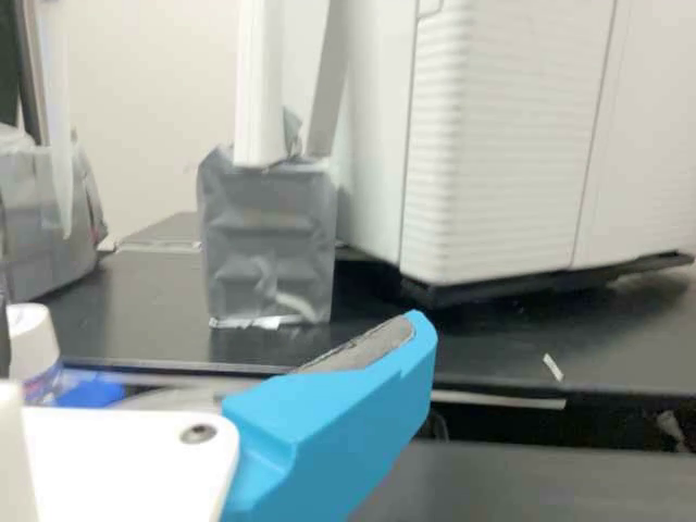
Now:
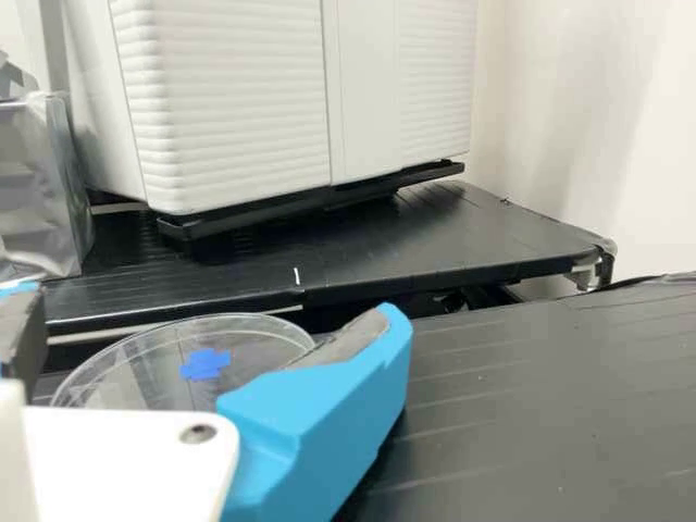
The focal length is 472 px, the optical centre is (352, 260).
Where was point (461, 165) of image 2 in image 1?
[691, 257]
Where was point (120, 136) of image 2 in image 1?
[383, 201]
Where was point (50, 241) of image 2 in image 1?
[313, 289]
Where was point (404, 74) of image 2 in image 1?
[660, 162]
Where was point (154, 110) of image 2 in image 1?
[439, 186]
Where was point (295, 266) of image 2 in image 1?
[546, 355]
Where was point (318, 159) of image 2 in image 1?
[564, 241]
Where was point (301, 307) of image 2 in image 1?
[563, 405]
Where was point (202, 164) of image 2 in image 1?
[467, 239]
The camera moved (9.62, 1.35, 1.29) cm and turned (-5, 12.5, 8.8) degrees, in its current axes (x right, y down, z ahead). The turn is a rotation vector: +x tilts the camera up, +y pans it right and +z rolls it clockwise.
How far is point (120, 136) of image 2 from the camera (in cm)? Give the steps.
Same point in image 1: (383, 201)
Lens distortion: small
Without the rotation = (383, 201) rotated by (5, -12.5, -8.8) degrees = (266, 162)
Disparity in x = 266 - 120 = 146 px
Pixels from centre = 266 - 352 = -86 px
Depth = (focal length × move right - pixels from centre × move ahead) / disparity = (472 × 9.62 - (-86) × 1.29) / 146 = (4540.64 - (-110.94)) / 146 = 4651.58 / 146 = 31.9 cm
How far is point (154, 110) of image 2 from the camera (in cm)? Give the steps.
Same point in image 1: (439, 186)
Lens distortion: small
Without the rotation = (439, 186) rotated by (5, -12.5, -8.8) degrees = (320, 140)
Disparity in x = 320 - 154 = 166 px
Pixels from centre = 320 - 352 = -32 px
Depth = (focal length × move right - pixels from centre × move ahead) / disparity = (472 × 9.62 - (-32) × 1.29) / 166 = (4540.64 - (-41.28)) / 166 = 4581.92 / 166 = 27.6 cm
